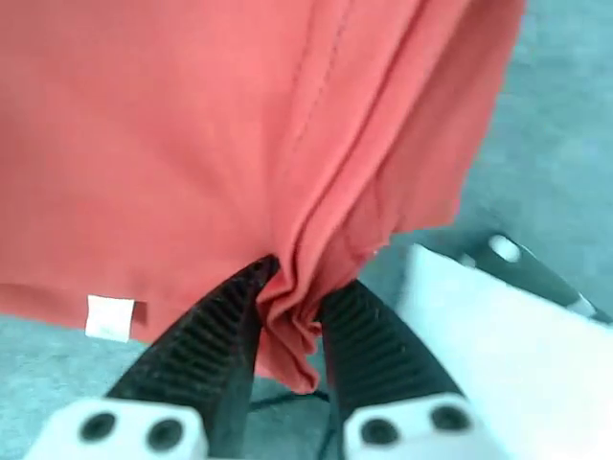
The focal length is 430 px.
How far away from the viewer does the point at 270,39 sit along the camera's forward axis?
0.588ft

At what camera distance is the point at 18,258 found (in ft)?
0.664

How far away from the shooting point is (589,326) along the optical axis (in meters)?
0.209

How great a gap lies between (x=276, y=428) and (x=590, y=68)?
0.872 ft

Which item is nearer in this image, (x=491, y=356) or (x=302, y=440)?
(x=491, y=356)

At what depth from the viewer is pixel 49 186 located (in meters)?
0.198

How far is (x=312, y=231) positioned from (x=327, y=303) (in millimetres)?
27

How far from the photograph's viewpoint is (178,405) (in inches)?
3.23

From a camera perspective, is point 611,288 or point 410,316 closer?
point 410,316

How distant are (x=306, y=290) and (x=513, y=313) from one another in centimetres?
12.7

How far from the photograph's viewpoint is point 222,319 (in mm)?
105

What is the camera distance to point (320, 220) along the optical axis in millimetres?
137

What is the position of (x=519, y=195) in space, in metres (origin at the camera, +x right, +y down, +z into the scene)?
(0.122, -0.016, 0.245)

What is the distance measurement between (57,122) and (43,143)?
0.038ft

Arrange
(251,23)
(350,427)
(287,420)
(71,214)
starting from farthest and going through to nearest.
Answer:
(287,420)
(71,214)
(251,23)
(350,427)

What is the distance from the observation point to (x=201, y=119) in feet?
0.628

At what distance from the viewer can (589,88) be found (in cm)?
24.1

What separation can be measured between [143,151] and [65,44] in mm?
53

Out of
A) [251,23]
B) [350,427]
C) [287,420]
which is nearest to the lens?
[350,427]

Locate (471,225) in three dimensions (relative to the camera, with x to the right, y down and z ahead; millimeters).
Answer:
(95, 1, 244)

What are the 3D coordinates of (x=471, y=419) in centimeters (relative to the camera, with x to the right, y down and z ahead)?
(3.0, 3.4, 7.6)

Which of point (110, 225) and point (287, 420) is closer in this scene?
point (110, 225)

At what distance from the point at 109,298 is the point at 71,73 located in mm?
103
